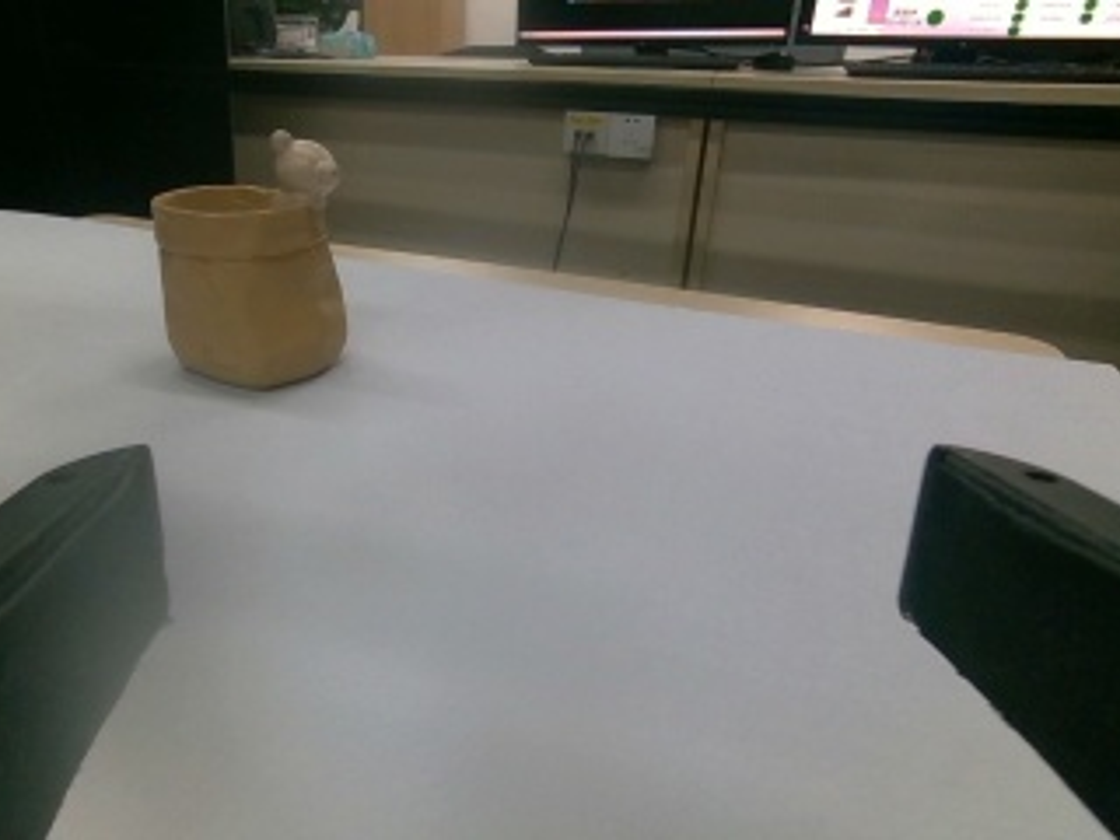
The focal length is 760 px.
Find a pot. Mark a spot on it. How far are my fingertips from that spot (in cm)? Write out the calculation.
Where the fingertips would meet: pixel (521, 463), depth: about 11.2 cm
Pot: pixel (250, 281), depth: about 32.0 cm
Forward = object depth - fingertip depth = 32.0 - 11.2 = 20.8 cm
Right of the fingertips: about -9.8 cm
Down from the fingertips: about -6.4 cm
Distance = sqrt(forward^2 + right^2 + down^2) = sqrt(20.8^2 + (-9.8)^2 + (-6.4)^2) = 23.9 cm
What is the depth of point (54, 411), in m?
0.323
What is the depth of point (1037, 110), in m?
1.138
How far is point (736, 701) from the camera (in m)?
0.187
